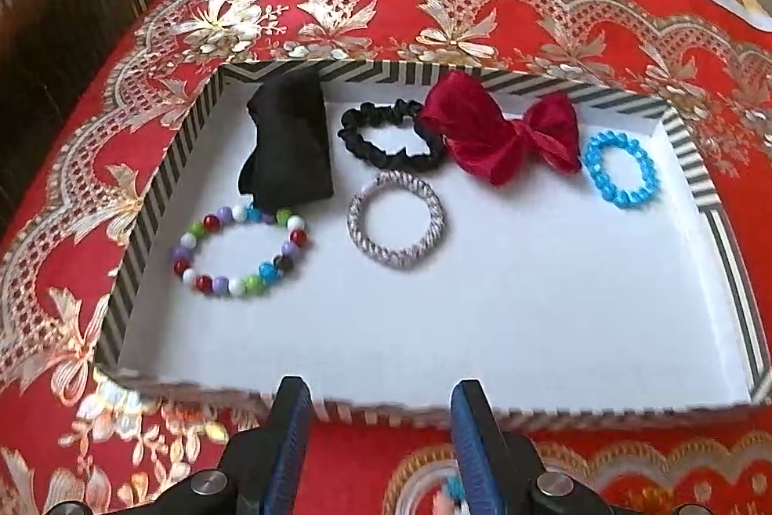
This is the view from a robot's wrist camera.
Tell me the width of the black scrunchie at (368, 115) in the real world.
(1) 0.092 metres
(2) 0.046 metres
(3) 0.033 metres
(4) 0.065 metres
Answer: 4
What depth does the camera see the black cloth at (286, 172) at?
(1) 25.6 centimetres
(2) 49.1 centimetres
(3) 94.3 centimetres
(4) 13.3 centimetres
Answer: 1
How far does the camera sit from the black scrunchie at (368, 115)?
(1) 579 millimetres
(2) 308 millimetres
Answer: 2
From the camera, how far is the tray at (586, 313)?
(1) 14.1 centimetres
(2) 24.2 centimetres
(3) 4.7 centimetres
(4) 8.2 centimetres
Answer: 2
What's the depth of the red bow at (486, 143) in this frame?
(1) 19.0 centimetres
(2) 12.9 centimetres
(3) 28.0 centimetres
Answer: 3
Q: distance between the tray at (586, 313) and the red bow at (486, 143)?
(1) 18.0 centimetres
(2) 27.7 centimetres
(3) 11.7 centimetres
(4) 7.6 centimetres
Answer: 3
